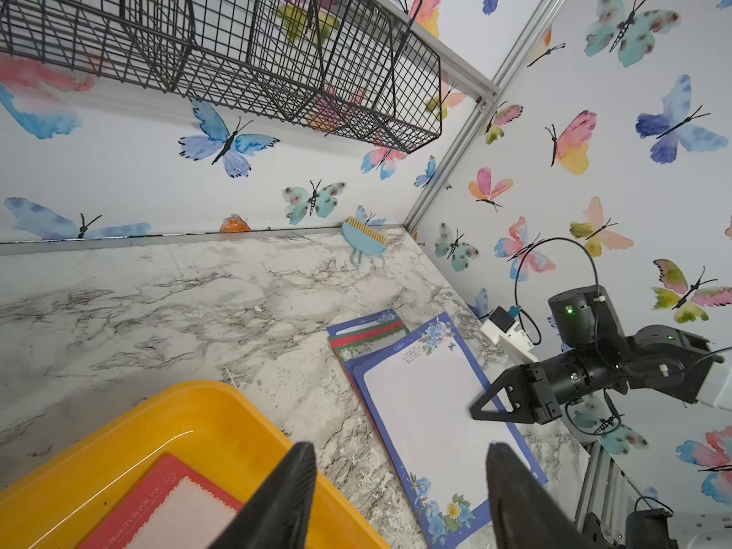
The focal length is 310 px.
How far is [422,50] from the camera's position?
52.8cm

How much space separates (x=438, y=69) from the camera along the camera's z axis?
558 millimetres

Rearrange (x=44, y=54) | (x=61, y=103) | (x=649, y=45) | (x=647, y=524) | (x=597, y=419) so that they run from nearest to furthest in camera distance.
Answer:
(x=44, y=54), (x=61, y=103), (x=647, y=524), (x=649, y=45), (x=597, y=419)

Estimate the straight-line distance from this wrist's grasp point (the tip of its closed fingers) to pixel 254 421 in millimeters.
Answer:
249

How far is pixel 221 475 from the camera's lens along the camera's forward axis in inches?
12.98

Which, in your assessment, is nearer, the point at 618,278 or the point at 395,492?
the point at 395,492

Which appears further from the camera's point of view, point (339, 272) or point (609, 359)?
point (339, 272)

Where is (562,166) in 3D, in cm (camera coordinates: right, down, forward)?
(44.8, -22.9, 65.9)

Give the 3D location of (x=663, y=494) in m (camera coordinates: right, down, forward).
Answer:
(0.670, 0.465, 0.613)

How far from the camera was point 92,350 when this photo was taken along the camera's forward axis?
37.1 centimetres

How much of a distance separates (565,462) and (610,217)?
1.622 feet

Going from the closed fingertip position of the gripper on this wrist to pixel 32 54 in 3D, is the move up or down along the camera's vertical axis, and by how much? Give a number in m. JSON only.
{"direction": "up", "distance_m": 0.222}

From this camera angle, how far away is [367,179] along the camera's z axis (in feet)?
2.330

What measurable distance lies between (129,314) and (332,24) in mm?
431

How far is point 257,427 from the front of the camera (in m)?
0.301

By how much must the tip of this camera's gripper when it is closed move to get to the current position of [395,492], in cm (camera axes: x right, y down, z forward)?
(3.1, 22.3, 31.3)

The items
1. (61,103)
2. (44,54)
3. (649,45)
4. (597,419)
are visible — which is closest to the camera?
(44,54)

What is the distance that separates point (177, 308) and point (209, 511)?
0.239m

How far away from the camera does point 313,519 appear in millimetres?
305

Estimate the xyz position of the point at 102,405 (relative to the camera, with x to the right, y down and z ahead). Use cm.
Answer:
(-26.6, 12.6, 34.3)

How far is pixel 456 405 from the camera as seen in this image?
0.430 m

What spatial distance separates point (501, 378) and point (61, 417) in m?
0.467

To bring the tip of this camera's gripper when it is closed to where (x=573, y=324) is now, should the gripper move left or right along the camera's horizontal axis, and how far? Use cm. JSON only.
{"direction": "right", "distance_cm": 24.4}

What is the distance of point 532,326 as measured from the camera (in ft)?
2.494

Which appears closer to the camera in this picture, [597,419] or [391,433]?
[391,433]

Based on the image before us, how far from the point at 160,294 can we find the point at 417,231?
0.704 metres

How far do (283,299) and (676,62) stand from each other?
0.806 m
